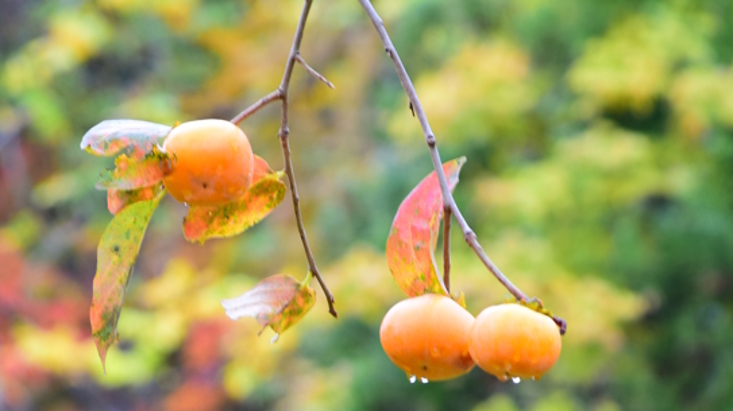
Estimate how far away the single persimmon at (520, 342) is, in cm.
235.4
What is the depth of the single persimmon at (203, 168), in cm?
234.0
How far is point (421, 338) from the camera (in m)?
2.368
